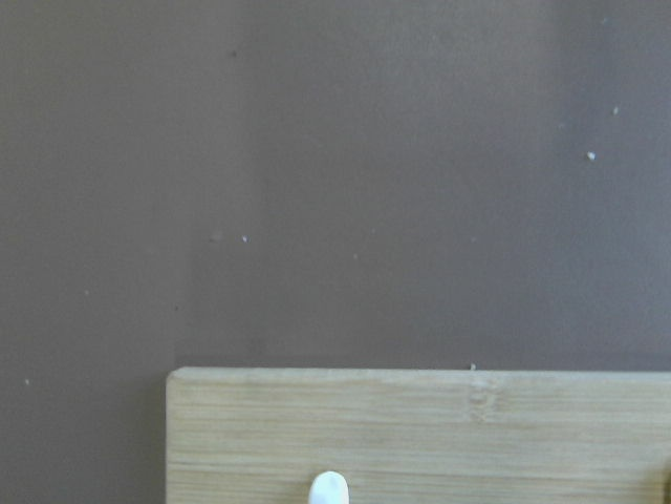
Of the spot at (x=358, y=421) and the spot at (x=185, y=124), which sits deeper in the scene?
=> The spot at (x=185, y=124).
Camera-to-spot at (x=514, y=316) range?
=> Approx. 225 mm.
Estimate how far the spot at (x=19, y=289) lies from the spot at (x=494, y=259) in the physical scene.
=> Approx. 246 mm.
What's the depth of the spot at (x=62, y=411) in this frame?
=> Approx. 253 mm.
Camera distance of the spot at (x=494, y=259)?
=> Approx. 228 mm.
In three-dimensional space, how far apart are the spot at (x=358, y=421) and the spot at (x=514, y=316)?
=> Approx. 87 mm.
